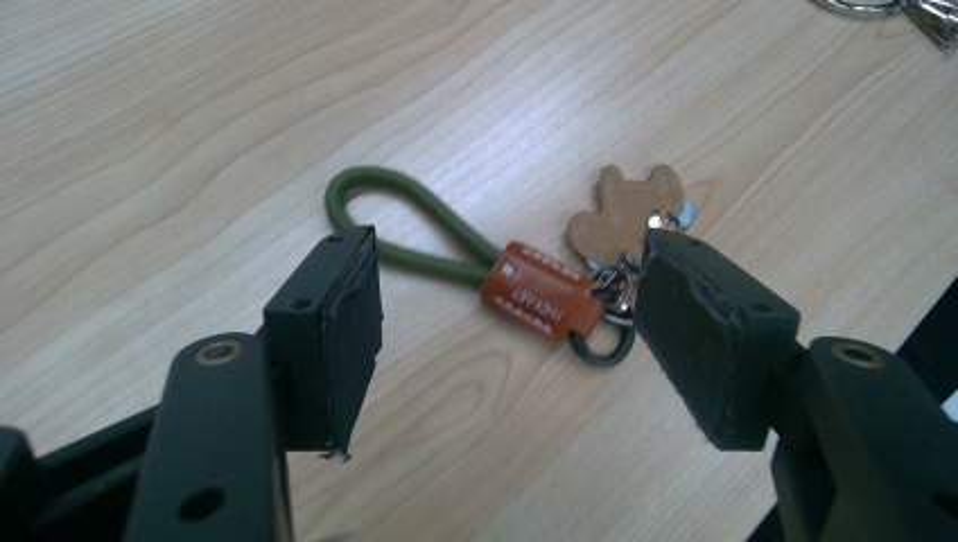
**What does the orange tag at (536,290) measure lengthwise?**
0.040 m

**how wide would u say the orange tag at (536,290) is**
0.023 m

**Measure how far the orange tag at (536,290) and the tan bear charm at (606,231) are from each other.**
0.042 m

